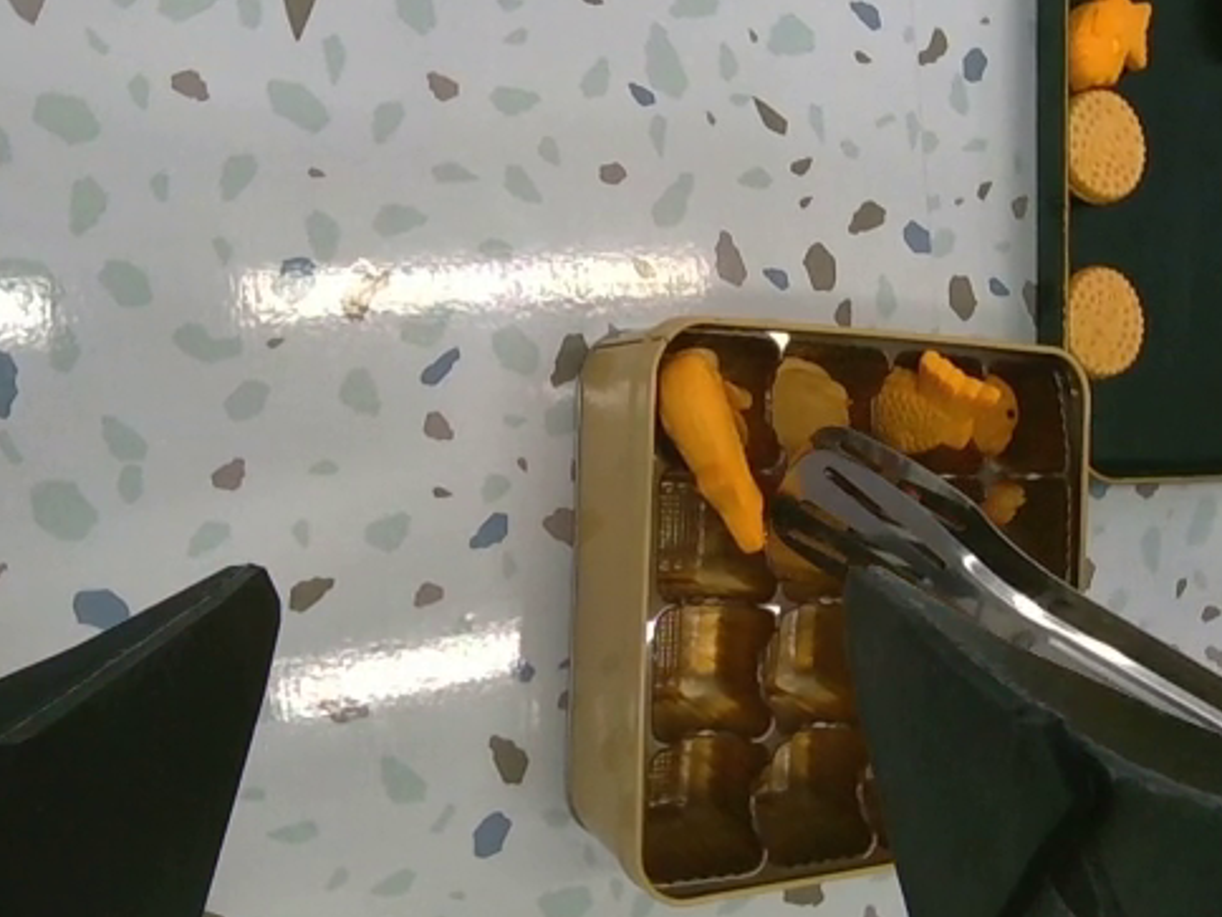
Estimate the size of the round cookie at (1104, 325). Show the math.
Real span ≈ 4.7 cm
Opposite edges: (1104, 269), (1104, 377)
Apparent span = 377 - 269 = 108 px
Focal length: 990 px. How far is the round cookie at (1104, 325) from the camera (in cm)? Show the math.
Distance = focal length · real span / apparent span = 990 · 4.7 / 108 = 43.1 cm
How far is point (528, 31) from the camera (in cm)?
33.8
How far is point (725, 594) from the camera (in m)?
0.332
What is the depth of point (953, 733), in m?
0.105
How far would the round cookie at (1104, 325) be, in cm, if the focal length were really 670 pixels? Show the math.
Distance = focal length · real span / apparent span = 670 · 4.7 / 108 = 29.2 cm
